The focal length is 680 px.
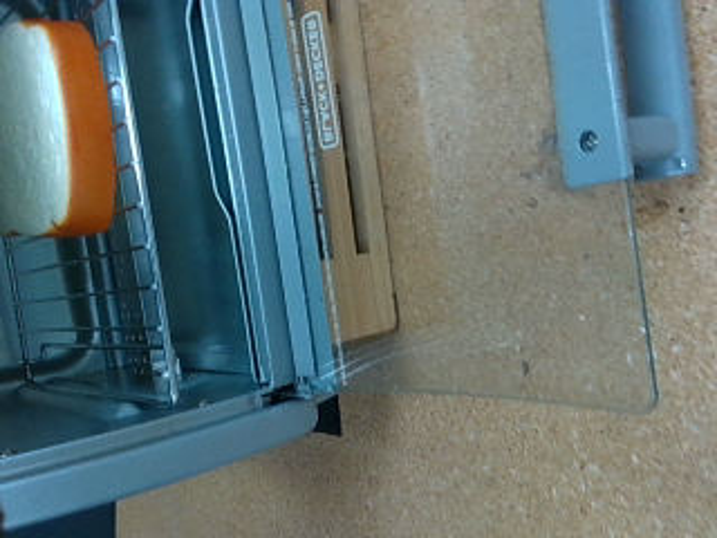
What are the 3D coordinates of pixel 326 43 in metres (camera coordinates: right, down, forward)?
(-0.020, -0.101, 0.311)

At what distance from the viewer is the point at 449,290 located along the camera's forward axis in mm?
352

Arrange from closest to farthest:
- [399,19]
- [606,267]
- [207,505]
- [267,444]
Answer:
1. [606,267]
2. [267,444]
3. [399,19]
4. [207,505]

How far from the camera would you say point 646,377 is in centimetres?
28.0

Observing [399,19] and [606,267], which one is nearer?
[606,267]

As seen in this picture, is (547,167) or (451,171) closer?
(547,167)

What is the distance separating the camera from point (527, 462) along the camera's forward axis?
1.082 ft

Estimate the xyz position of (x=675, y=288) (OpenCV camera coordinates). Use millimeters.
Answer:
(118, 8, 268)

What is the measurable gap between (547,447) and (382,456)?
0.12 metres

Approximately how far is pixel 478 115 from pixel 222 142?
122 mm

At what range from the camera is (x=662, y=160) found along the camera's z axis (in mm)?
239

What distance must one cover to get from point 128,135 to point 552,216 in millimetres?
189

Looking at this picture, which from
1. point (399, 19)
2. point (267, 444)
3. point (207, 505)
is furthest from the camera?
point (207, 505)

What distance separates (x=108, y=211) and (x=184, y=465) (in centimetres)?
11.9

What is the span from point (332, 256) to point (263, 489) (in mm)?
244

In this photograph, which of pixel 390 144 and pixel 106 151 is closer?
pixel 106 151

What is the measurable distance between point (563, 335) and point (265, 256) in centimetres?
14.4

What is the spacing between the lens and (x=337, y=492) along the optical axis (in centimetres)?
44.6

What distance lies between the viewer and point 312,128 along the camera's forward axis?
1.043 ft

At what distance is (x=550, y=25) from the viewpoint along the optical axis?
224 mm

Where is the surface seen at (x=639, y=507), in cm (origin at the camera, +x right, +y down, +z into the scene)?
(11.3, 10.1, 29.0)

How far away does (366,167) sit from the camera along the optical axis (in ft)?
1.22

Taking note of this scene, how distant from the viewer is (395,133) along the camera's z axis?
0.37 metres
